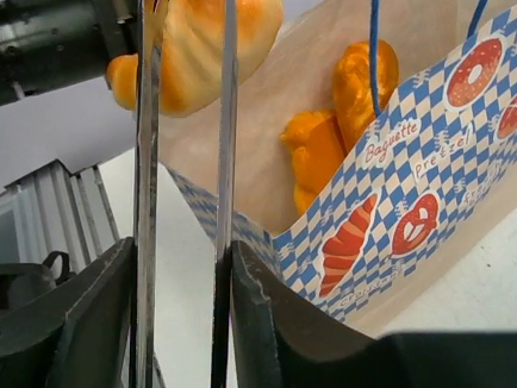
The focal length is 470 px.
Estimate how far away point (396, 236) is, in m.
0.314
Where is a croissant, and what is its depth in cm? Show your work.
Position in the image: (342, 249)
Opposite edges: (322, 282), (376, 195)
Size in the image = √((376 − 322)² + (282 − 195)²) = 102 px
True size ≈ 6.2 cm
Distance from the camera = focal length × true size / size in the image = 470 × 6.2 / 102 = 28.6 cm
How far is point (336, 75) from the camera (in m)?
0.402
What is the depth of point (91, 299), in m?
0.095
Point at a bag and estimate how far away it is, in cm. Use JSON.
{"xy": [437, 169], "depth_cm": 30.9}
